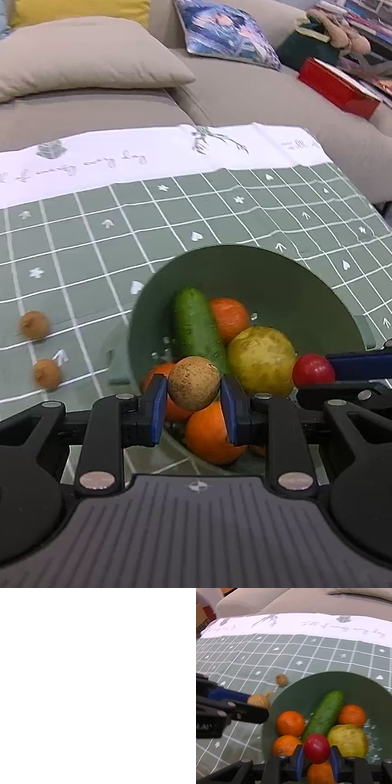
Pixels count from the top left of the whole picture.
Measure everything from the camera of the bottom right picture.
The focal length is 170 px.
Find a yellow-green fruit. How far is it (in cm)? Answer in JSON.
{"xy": [348, 740], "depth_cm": 22.3}
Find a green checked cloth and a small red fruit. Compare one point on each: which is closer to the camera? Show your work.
Green checked cloth: at (365, 658), depth ~ 38.9 cm
Small red fruit: at (317, 748), depth ~ 14.6 cm
Comparison: 14.6 < 38.9
Answer: small red fruit
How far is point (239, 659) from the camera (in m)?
0.452
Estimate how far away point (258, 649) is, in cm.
46.4
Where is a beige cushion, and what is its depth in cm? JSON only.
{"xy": [377, 588], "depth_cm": 51.6}
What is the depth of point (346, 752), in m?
0.218
